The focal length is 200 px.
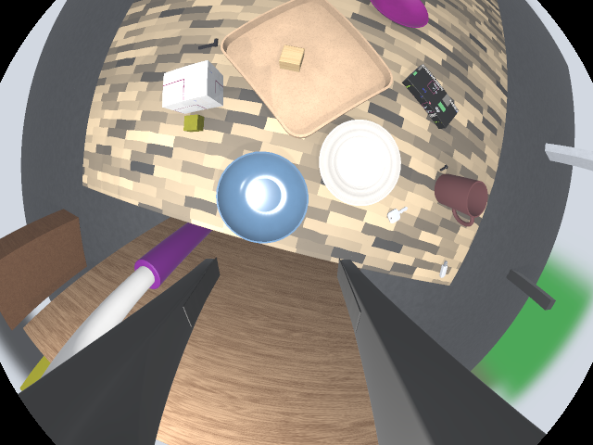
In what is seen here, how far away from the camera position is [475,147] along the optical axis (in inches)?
13.39

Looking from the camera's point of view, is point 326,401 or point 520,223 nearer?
point 326,401

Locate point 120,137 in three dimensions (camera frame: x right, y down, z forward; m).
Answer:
(-0.412, -0.199, 0.323)

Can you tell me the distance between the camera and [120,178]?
35.4cm

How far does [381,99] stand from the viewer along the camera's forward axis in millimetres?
319

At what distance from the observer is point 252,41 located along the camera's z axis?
0.275 metres

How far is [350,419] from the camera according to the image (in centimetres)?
31.0

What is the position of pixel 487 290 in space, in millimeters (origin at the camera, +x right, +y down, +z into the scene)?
(2231, 794, 1535)

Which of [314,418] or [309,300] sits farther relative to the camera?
[309,300]

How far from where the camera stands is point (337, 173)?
36.0 centimetres

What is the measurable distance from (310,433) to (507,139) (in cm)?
234.9

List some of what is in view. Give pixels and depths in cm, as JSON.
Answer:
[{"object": "mug", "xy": [458, 194], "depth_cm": 29.8}, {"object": "key", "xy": [396, 214], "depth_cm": 38.9}, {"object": "bowl", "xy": [262, 197], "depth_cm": 37.4}, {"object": "plate", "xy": [359, 162], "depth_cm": 35.5}, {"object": "block", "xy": [291, 57], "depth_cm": 26.2}, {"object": "tray", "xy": [322, 70], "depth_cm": 30.0}]

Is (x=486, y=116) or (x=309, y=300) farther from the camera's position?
(x=309, y=300)

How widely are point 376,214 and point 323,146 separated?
6.79 inches

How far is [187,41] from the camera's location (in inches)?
10.40

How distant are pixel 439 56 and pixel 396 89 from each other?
7.16 inches

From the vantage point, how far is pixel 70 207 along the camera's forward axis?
1.154 m

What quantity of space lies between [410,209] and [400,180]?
0.069 metres
